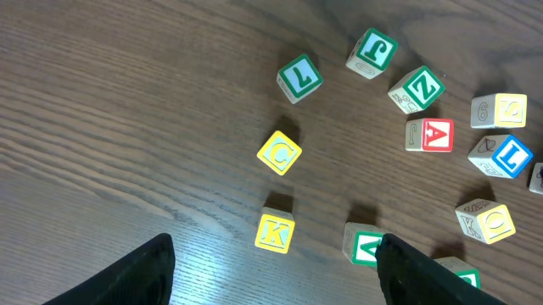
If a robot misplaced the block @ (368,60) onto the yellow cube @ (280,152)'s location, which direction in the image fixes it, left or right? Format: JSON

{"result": "right"}

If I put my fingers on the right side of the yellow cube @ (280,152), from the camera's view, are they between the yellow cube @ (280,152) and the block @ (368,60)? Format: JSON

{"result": "yes"}

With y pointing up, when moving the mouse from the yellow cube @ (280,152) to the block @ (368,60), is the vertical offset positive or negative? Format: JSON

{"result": "positive"}

